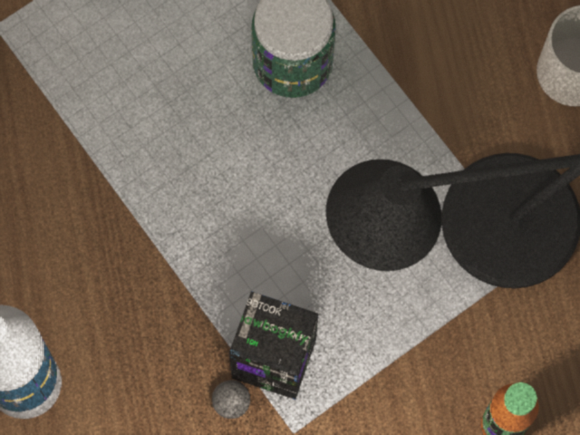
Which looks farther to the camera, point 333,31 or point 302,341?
point 333,31

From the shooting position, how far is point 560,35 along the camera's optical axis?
1.996m

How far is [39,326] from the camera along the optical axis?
1.919 metres

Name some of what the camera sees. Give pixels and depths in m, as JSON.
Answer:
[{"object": "box", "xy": [273, 345], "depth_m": 1.786}, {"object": "bottle", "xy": [510, 410], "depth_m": 1.758}]

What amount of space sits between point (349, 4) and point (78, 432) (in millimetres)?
560

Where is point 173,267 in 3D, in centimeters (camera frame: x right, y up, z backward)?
(-12.4, -5.4, -193.9)

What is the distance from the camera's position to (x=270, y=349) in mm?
1785

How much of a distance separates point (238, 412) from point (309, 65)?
36.9cm

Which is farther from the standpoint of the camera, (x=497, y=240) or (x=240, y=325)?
(x=497, y=240)

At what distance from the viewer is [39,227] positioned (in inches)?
76.79

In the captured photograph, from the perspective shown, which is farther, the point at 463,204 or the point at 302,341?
the point at 463,204

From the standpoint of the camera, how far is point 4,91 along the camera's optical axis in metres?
1.995

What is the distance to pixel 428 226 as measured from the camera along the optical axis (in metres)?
1.779

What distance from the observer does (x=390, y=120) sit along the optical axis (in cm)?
198.8

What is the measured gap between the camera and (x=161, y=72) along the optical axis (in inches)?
78.82

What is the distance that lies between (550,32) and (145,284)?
0.505 meters

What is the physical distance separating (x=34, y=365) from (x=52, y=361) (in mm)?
95

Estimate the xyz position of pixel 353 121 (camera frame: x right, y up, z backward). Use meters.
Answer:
(0.070, 0.104, -1.987)
